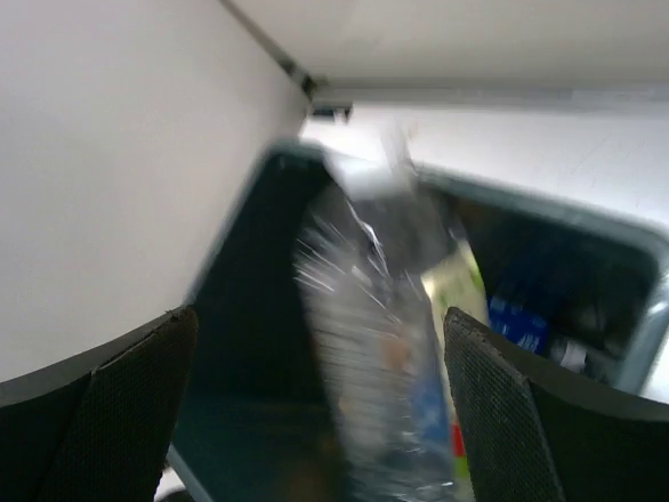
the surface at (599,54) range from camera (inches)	21.7
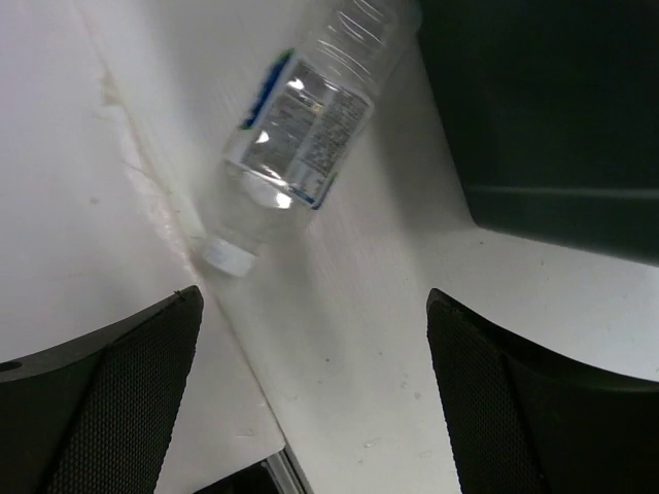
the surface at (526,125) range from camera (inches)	7.9
